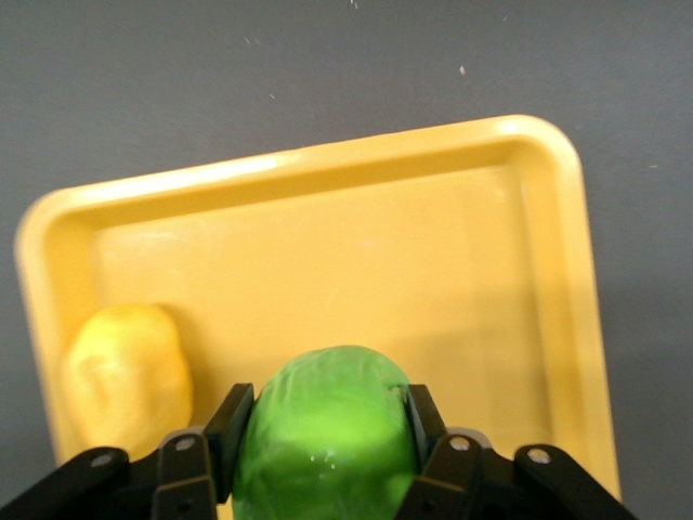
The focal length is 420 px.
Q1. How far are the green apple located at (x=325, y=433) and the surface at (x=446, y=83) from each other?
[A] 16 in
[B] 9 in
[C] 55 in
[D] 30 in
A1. B

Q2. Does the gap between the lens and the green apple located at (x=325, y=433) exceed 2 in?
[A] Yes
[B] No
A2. A

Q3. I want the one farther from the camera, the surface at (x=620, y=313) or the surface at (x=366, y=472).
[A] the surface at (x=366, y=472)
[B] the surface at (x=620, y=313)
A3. B

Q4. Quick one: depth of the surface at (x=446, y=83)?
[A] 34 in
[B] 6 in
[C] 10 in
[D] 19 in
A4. C

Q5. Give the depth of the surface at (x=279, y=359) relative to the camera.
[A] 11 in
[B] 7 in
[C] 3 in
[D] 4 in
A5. A

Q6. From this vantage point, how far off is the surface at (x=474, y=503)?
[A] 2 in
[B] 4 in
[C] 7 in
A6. B

